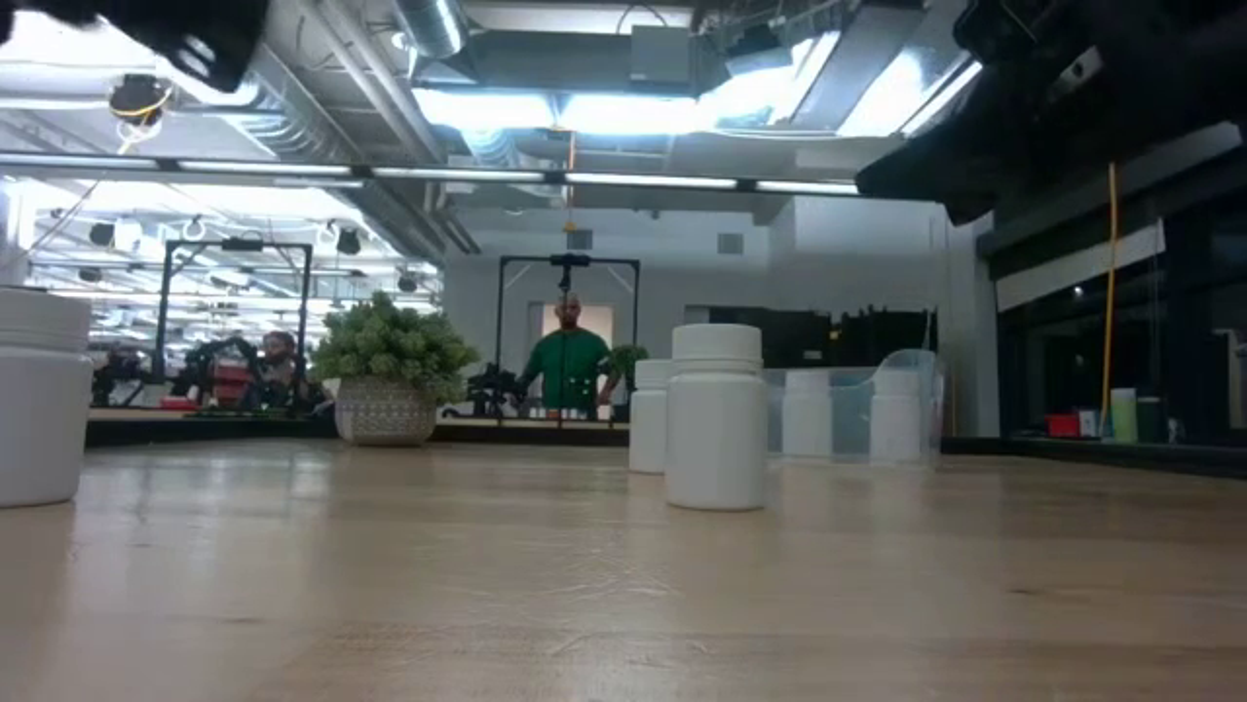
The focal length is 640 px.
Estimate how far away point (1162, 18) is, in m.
0.342
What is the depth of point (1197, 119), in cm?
31.8
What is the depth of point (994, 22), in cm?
34.0
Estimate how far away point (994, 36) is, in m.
0.346
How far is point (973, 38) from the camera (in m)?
0.362
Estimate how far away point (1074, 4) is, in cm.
25.5
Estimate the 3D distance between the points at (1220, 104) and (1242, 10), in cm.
4.5
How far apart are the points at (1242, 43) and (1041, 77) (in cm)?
9.6
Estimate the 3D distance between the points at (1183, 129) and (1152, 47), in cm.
11.0
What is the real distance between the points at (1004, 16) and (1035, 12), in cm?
1.5
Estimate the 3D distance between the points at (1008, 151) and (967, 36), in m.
0.096
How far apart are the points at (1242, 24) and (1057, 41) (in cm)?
8.4
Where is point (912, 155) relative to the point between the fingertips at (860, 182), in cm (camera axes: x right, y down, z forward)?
2.2, -1.0, -1.5
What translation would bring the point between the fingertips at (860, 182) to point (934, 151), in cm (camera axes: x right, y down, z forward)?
3.2, -1.1, -1.8
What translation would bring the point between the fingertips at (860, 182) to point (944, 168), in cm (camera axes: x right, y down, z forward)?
3.6, -0.2, -2.1
